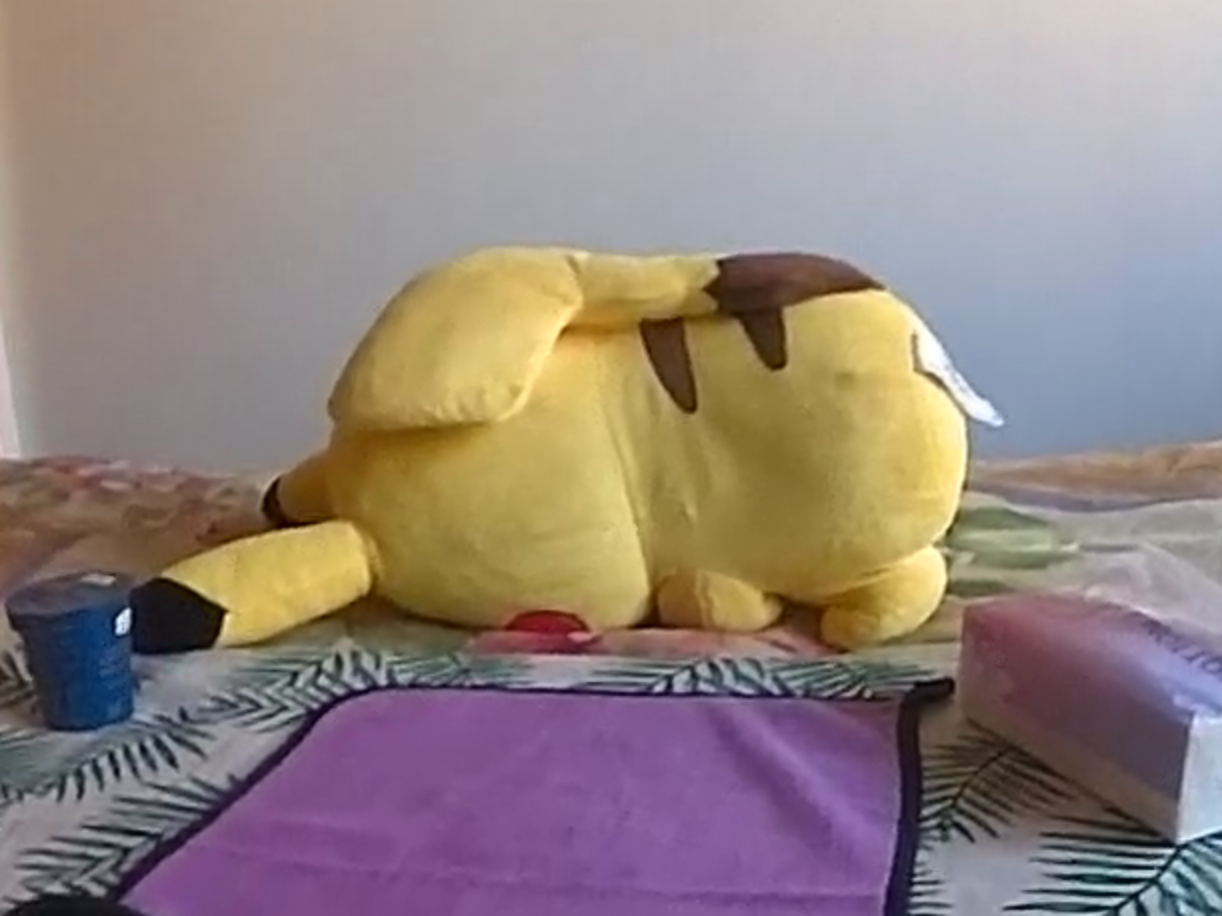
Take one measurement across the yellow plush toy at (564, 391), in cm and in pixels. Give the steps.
Physical span: about 21.7 cm
Edge pixels: (564, 250), (566, 612)
Span in the image = sqrt((566 - 564)^2 + (612 - 250)^2) = 362 px
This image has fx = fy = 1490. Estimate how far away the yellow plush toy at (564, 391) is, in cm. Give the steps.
Depth = focal length * physical span / span in the image = 1490 * 21.7 / 362 = 89.3 cm
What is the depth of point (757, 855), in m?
0.555
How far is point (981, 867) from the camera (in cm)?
55.1
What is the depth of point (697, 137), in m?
1.797
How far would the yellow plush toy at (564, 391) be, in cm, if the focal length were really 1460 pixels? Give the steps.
Depth = focal length * physical span / span in the image = 1460 * 21.7 / 362 = 87.5 cm
